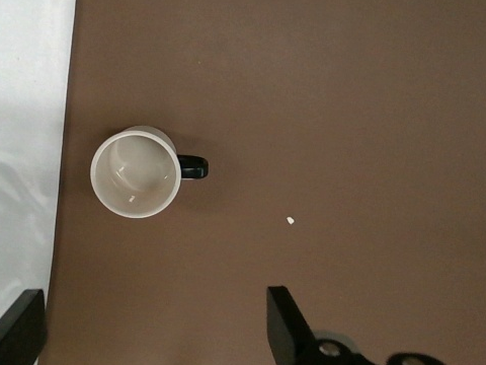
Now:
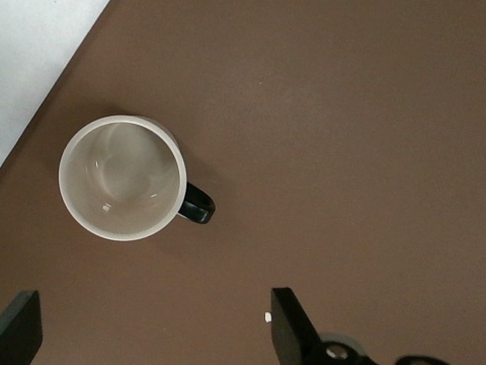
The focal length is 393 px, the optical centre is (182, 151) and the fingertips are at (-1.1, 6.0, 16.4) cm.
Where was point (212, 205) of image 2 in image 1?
[205, 162]
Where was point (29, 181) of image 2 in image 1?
[80, 207]
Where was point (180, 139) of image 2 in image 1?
[165, 128]
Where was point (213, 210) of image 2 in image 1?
[206, 165]
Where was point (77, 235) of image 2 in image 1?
[129, 227]
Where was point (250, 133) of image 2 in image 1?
[210, 100]
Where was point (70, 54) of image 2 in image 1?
[62, 110]
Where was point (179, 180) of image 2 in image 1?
[172, 158]
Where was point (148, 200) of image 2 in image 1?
[164, 181]
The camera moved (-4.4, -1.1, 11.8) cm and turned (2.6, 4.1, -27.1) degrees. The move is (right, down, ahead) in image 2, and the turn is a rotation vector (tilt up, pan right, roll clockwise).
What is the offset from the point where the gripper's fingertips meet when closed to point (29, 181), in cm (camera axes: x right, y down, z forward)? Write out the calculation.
Match in image 1: (80, 207)
Lens distortion: small, but the parallax is too slight for a reliable depth
Depth by eye ≈ 37.7 cm
Right of the camera = (x − centre x) × depth ÷ focal length = (29 − 182) × 37.7 ÷ 393 = -14.7 cm
Down from the camera = (y − centre y) × depth ÷ focal length = (181 − 151) × 37.7 ÷ 393 = 2.9 cm
From the fingertips = (right, down, depth) − fingertips = (-14.7, 2.9, 37.7) − (-1.1, 6.0, 16.4) = (-13.6, -3.1, 21.3) cm
Is that point where the fingertips would close? no
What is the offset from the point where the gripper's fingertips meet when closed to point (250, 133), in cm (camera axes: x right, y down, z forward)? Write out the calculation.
Match in image 1: (210, 100)
Lens distortion: small
Corrected for the turn = (210, 100) rotated by (-2.6, -4.1, 27.1) degrees = (199, 129)
Disparity in x = 199 − 250 = -51 px
Pixels from centre = 199 − 182 = 17 px
Depth = (focal length × move right − pixels from centre × move ahead) ÷ disparity = (393 × (-4.4) − 17 × 11.8) ÷ (-51) = (-1729.2 − 200.6) ÷ (-51) = -1929.8 ÷ (-51) = 37.8 cm
Right of the camera = (x − centre x) × depth ÷ focal length = (250 − 182) × 37.8 ÷ 393 = 6.5 cm
Down from the camera = (y − centre y) × depth ÷ focal length = (133 − 151) × 37.8 ÷ 393 = -1.7 cm
From the fingertips = (right, down, depth) − fingertips = (6.5, -1.7, 37.8) − (-1.1, 6.0, 16.4) = (7.6, -7.7, 21.4) cm
Is that point where the fingertips would close? no
